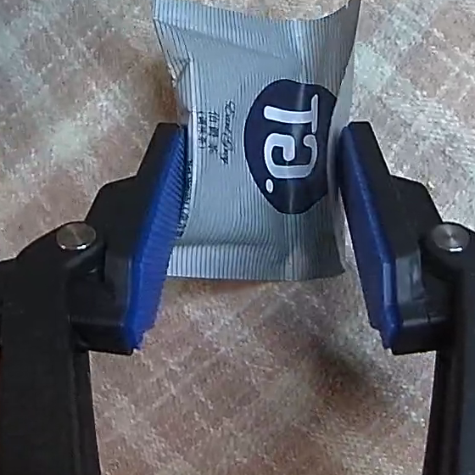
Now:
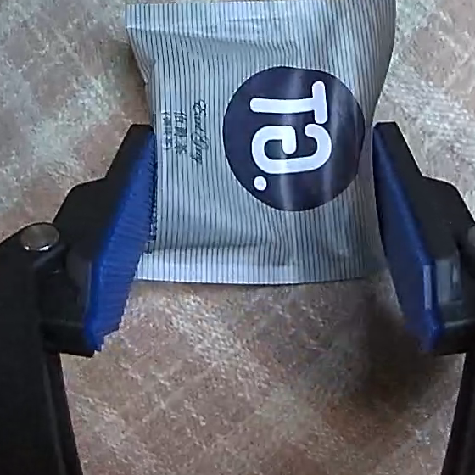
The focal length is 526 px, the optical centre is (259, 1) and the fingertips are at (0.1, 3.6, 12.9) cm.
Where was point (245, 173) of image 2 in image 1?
[259, 175]
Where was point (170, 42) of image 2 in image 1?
[206, 45]
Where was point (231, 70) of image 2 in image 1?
[253, 78]
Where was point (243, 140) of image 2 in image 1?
[257, 144]
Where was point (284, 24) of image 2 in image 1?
[296, 37]
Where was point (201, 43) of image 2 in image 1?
[230, 48]
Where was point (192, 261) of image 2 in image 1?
[212, 256]
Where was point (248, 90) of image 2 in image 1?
[264, 98]
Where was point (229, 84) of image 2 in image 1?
[251, 90]
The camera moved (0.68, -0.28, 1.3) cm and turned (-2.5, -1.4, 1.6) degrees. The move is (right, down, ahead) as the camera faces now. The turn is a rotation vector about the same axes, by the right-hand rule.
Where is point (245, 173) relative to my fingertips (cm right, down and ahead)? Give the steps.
Same point in image 1: (259, 175)
Lens distortion: small
Corrected for the turn = (259, 175) rotated by (2.5, 1.4, -1.6) degrees = (276, 150)
Disparity in x = 276 − 245 = 31 px
Pixels from centre = 276 − 259 = 17 px
Depth = (focal length × move right − pixels from centre × move ahead) ÷ disparity = (526 × 0.68 − 17 × 1.3) ÷ 31 = (357.68 − 22.1) ÷ 31 = 335.58 ÷ 31 = 10.8 cm
Right of the camera ≈ -0.3 cm
Down from the camera ≈ 3.7 cm
From the fingertips = (right, down, depth) − fingertips = (-0.3, 3.7, 10.8) − (0.1, 3.6, 12.9) = (-0.4, 0.1, -2.1) cm
Between the fingers? yes
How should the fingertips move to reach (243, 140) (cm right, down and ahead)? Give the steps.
Same point in image 1: (257, 144)
Lens distortion: small
Corrected for the turn = (257, 144) rotated by (2.5, 1.4, -1.6) degrees = (273, 119)
Disparity in x = 273 − 243 = 30 px
Pixels from centre = 273 − 259 = 14 px
Depth = (focal length × move right − pixels from centre × move ahead) ÷ disparity = (526 × 0.68 − 14 × 1.3) ÷ 30 = (357.68 − 18.2) ÷ 30 = 339.48 ÷ 30 = 11.3 cm
Right of the camera = (x − centre x) × depth ÷ focal length = (243 − 259) × 11.3 ÷ 526 = -0.3 cm
Down from the camera = (y − centre y) × depth ÷ focal length = (140 − 1) × 11.3 ÷ 526 = 3.0 cm
From the fingertips = (right, down, depth) − fingertips = (-0.3, 3.0, 11.3) − (0.1, 3.6, 12.9) = (-0.4, -0.6, -1.6) cm
Between the fingers? yes
